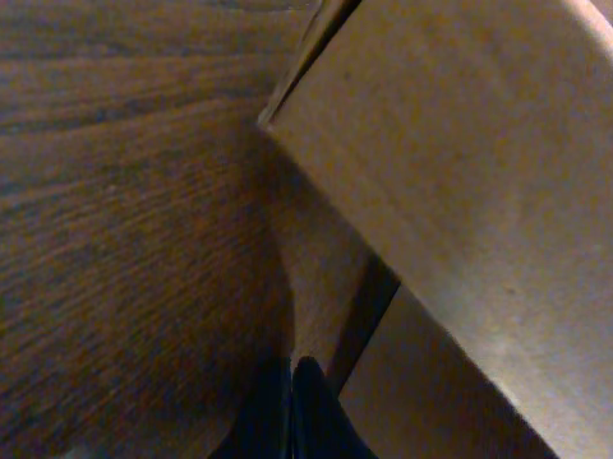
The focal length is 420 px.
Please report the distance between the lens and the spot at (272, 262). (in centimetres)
8.9 cm
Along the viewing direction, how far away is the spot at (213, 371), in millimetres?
77 mm
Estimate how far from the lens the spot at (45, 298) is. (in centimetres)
4.8 cm
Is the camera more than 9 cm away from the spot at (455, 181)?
nope
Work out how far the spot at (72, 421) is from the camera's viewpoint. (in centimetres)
5.3 cm
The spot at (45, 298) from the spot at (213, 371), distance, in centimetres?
3.7 cm
